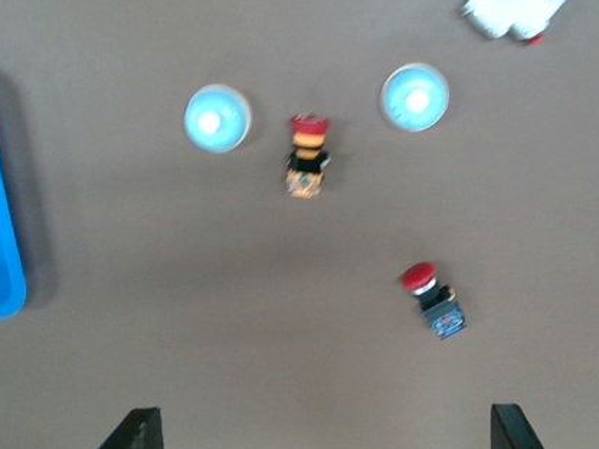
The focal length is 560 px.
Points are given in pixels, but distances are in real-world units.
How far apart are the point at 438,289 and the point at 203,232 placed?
25.7 cm

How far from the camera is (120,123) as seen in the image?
591 mm

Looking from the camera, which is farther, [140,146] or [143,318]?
[143,318]

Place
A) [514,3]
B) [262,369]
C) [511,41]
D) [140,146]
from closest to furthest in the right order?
[514,3] → [511,41] → [140,146] → [262,369]

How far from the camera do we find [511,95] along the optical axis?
530 millimetres

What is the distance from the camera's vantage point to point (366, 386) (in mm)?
641

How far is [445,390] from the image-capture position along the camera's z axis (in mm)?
630

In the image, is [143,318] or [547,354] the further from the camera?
[143,318]

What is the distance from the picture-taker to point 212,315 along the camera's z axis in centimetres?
64.0

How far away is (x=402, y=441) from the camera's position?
0.66 meters

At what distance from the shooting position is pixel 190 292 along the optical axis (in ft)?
2.08

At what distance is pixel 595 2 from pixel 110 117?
492mm

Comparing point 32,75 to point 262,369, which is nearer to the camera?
point 32,75

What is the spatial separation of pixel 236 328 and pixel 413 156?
0.28m

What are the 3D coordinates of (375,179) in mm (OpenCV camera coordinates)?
(79, -47, 572)

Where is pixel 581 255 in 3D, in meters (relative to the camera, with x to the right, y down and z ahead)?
(0.300, 0.033, 0.564)

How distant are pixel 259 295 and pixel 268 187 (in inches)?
4.83

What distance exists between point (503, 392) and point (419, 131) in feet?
1.04

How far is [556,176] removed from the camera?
54.5cm

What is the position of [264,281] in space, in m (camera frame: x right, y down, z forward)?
(-0.037, 0.062, 0.620)

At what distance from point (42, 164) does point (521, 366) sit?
56.6 centimetres

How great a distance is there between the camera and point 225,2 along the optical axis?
543 millimetres

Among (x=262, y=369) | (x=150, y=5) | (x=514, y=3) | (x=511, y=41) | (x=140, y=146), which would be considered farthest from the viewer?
(x=262, y=369)
